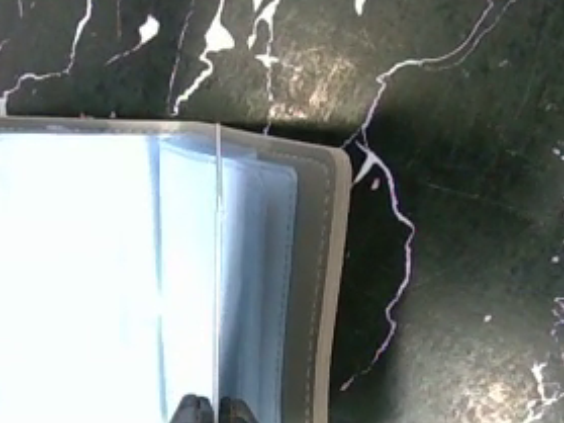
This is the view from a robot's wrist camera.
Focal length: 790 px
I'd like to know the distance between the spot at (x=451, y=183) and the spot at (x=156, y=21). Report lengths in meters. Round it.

Roughly 0.09 m.

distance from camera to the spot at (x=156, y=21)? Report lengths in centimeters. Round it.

Roughly 22 cm.

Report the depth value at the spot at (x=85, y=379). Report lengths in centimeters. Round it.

Roughly 22 cm.

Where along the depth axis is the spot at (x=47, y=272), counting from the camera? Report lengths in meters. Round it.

Roughly 0.22 m.

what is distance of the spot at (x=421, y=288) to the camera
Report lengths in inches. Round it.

Roughly 8 in.

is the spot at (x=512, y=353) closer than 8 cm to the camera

No.

